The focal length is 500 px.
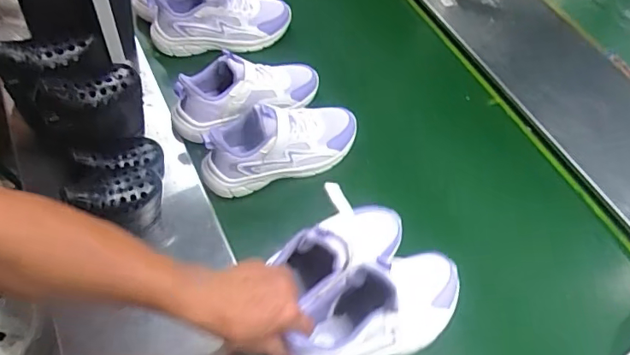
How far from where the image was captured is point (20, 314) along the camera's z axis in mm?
848

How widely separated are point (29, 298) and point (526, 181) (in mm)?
773

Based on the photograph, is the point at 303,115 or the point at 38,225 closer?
the point at 38,225

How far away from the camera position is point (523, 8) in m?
1.048

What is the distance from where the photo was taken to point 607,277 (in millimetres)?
733

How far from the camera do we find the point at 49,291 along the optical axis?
0.399 m

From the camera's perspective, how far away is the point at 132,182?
2.082 feet

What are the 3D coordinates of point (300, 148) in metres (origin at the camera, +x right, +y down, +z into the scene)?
(-0.022, -0.044, 0.757)

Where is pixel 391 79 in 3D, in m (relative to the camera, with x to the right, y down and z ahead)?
(0.170, -0.217, 1.107)

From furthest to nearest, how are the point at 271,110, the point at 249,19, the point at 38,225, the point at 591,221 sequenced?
the point at 249,19 > the point at 591,221 > the point at 271,110 > the point at 38,225

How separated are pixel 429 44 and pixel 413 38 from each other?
44 mm

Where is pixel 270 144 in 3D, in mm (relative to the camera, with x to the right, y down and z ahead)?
(-65, -47, 724)

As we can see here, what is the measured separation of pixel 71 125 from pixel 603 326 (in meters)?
0.775

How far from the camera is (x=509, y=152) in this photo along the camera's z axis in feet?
2.992

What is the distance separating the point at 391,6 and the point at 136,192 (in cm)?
75.8

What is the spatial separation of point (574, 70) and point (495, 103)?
0.181 m

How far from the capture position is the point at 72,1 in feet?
2.263

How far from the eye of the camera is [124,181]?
24.92 inches

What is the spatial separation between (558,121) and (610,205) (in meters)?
0.215

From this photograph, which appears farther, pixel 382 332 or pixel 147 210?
pixel 147 210

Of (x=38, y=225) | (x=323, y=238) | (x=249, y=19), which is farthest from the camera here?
(x=249, y=19)

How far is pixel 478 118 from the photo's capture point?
3.144 ft

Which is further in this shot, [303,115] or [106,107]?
[303,115]
